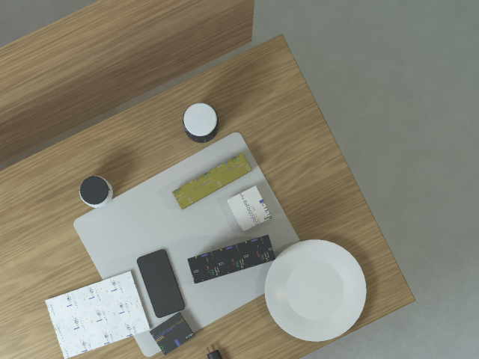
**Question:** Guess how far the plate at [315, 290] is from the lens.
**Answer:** 3.13m.

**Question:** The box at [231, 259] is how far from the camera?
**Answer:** 2.98m.

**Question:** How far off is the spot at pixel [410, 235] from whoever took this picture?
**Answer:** 4.02m.

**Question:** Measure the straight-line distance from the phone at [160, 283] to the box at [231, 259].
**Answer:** 0.24m.

